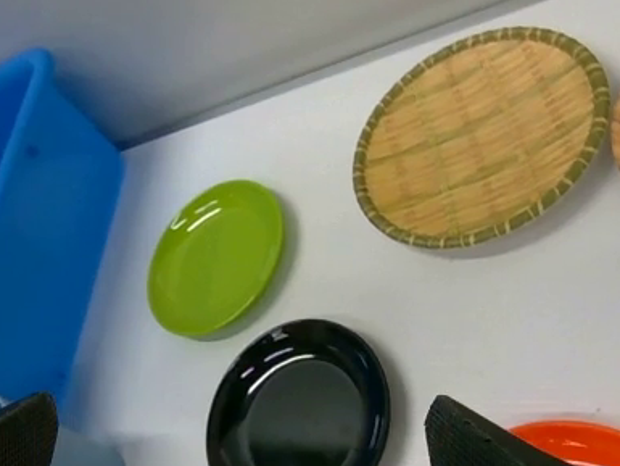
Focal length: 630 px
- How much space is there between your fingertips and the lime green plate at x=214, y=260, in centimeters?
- around 42.6 centimeters
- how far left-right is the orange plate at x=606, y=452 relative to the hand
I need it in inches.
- right 7.2 inches
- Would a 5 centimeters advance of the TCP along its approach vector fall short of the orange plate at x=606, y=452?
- yes
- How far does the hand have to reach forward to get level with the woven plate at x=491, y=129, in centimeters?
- around 31.4 centimeters
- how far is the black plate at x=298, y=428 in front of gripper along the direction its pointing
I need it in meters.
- around 0.153 meters
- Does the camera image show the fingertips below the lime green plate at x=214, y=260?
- yes
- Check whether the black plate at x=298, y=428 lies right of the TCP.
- yes
